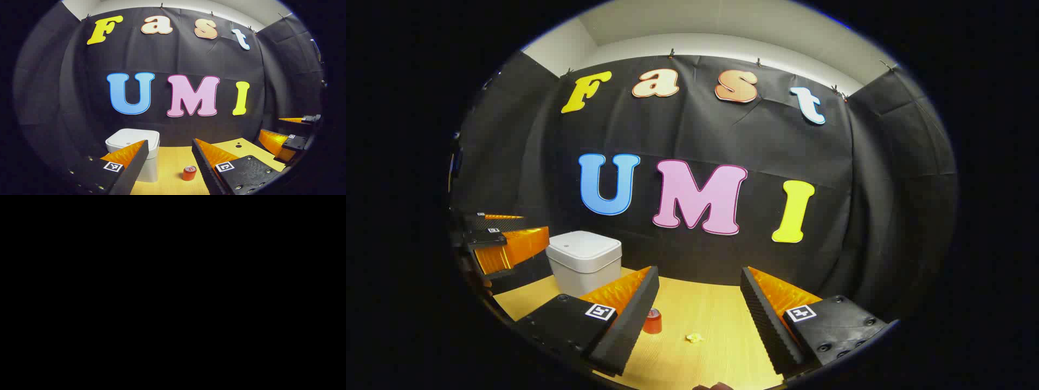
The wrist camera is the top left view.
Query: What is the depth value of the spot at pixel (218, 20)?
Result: From where the picture was taken, the spot at pixel (218, 20) is about 65.8 cm away.
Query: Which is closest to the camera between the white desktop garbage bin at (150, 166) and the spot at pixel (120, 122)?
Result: Of the two, the white desktop garbage bin at (150, 166) and the spot at pixel (120, 122), the one nearest the camera is the white desktop garbage bin at (150, 166).
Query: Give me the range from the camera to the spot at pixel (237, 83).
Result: The spot at pixel (237, 83) appears at a camera distance of 69.8 cm.
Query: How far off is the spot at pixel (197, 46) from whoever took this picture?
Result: From the lens, the spot at pixel (197, 46) is about 67.0 cm away.
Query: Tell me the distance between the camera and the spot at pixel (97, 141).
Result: The spot at pixel (97, 141) appears at a camera distance of 67.5 cm.
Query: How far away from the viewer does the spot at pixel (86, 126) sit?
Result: In this image, the depth of the spot at pixel (86, 126) is roughly 64.6 cm.
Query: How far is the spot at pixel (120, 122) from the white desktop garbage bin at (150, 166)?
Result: The spot at pixel (120, 122) and the white desktop garbage bin at (150, 166) are 47.4 cm apart.
